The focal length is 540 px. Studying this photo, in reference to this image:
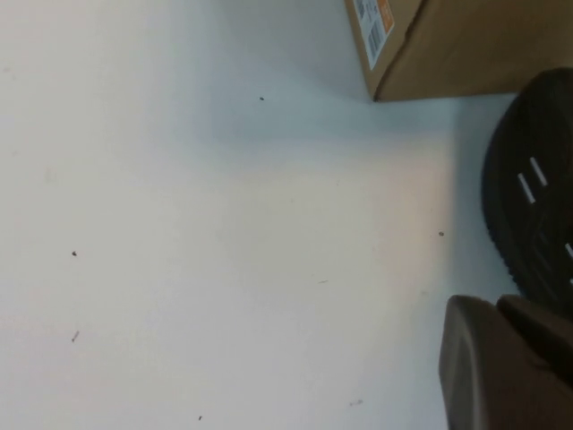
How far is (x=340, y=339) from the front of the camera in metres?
0.344

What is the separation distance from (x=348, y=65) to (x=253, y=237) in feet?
0.524

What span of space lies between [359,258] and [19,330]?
214 millimetres

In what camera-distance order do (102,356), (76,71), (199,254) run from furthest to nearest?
(76,71), (199,254), (102,356)

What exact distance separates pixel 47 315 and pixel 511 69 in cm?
35.5

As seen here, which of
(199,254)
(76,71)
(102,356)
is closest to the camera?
(102,356)

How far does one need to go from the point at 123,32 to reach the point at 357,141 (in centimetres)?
19.0

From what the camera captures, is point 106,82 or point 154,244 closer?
point 154,244

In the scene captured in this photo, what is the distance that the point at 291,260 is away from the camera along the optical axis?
358 mm

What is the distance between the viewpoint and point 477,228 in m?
0.384

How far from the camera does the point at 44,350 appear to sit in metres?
0.319

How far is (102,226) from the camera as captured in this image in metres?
0.350

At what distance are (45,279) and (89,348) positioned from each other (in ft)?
0.169

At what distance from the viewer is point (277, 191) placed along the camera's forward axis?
37.4cm

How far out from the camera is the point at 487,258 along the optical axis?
1.236ft

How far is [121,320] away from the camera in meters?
0.331

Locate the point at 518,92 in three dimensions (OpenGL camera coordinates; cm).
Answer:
(18.6, 10.6, -43.3)

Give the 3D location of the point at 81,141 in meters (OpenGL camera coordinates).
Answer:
(-0.136, 0.058, -0.368)

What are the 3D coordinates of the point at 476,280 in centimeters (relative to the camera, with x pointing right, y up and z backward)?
(13.1, -3.6, -37.0)

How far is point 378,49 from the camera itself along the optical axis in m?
0.382

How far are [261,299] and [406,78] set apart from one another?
18.4 centimetres
